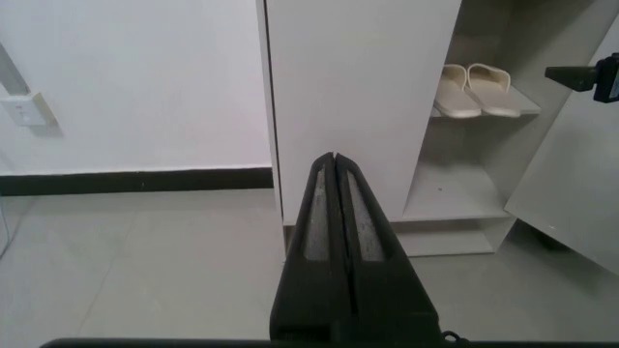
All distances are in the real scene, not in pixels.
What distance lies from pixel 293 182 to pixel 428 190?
11.83 inches

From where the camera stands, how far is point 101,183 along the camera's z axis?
764 millimetres

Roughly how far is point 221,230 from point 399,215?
1.299 ft

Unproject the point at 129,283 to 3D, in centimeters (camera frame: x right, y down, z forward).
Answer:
(-35.9, 21.4, 62.5)

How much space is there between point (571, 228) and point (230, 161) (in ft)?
2.27

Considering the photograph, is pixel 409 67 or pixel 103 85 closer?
pixel 409 67

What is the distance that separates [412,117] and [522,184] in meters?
0.27

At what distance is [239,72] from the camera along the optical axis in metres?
0.63

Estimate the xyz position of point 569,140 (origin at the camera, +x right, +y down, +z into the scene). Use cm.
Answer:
(39.9, -5.7, 46.5)

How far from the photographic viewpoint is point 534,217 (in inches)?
21.89

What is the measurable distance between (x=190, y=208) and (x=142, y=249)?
13.7 centimetres

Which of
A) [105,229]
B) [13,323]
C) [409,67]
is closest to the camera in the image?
[409,67]

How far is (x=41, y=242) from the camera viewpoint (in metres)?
0.69

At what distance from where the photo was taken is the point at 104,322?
0.57 metres

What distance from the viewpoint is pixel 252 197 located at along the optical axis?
0.78m

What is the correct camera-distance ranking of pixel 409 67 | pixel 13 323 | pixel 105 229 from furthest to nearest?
pixel 105 229, pixel 13 323, pixel 409 67

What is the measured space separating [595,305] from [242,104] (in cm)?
82.4

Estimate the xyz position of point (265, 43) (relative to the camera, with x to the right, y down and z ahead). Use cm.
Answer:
(-4.8, -15.5, 36.1)

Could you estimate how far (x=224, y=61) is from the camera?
0.62m

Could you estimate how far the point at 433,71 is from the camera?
40.0 cm

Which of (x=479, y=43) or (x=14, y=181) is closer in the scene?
(x=479, y=43)

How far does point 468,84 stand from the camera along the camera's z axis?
1.823 ft
